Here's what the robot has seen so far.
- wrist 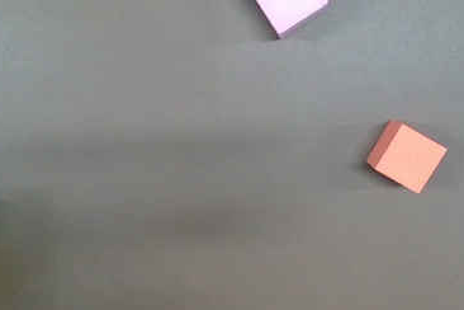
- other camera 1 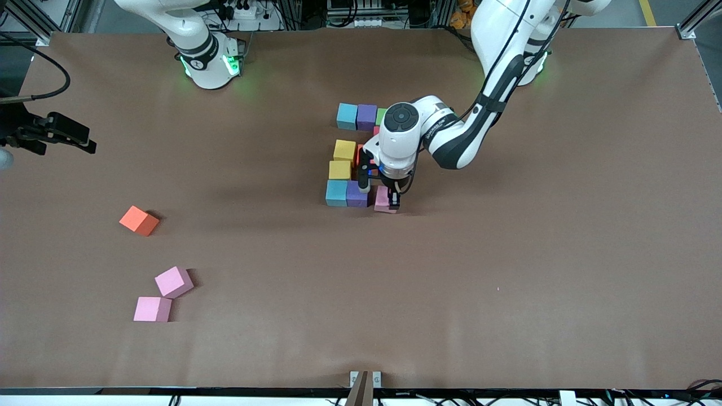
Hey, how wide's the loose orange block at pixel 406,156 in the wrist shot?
approximately 75 millimeters
